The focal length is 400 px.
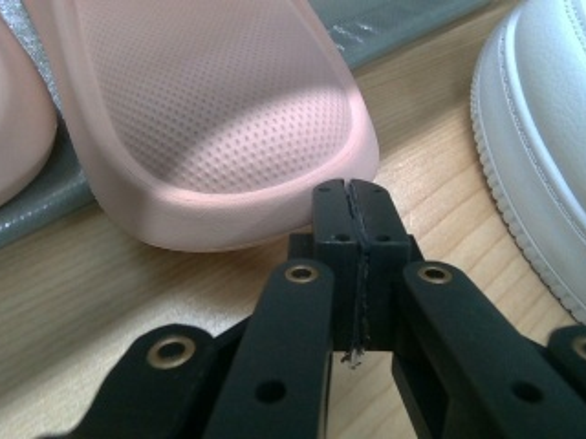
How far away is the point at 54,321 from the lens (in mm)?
119

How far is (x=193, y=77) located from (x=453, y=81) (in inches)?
5.30

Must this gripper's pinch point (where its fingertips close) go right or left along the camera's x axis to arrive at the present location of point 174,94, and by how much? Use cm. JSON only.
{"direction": "left", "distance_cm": 4.4}

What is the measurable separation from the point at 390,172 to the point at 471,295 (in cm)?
9.7

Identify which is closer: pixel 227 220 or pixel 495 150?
pixel 227 220

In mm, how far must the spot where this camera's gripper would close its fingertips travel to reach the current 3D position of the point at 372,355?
49

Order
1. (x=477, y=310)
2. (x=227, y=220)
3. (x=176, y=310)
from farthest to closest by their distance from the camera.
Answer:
(x=176, y=310)
(x=227, y=220)
(x=477, y=310)

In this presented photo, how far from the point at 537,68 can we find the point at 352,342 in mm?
124

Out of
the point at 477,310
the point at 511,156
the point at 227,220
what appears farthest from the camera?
the point at 511,156

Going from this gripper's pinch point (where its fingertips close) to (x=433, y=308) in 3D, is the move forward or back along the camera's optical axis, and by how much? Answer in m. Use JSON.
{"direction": "back", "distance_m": 0.043}

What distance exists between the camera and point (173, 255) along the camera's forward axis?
0.132 m

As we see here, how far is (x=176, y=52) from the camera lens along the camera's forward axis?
11.5cm

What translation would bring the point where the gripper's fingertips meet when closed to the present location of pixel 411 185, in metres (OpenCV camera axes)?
(0.035, -0.009, 0.049)

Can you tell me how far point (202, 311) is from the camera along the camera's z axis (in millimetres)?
124

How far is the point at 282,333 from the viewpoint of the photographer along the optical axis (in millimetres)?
60

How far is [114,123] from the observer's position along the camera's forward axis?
0.344 feet

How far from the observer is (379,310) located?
3.20 inches

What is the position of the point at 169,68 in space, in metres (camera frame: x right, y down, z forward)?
(-0.034, -0.042, 0.112)

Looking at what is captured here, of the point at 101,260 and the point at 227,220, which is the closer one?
the point at 227,220

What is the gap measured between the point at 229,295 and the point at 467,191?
4.05 inches

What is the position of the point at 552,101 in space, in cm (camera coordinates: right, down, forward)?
(9.0, -4.1, 13.2)

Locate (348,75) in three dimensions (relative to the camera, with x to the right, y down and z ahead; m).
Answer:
(0.016, -0.041, 0.111)

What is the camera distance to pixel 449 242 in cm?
14.5

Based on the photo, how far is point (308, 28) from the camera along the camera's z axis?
0.375 ft

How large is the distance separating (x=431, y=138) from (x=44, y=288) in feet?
0.501

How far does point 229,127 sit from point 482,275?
0.102 m

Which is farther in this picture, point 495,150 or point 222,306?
point 495,150
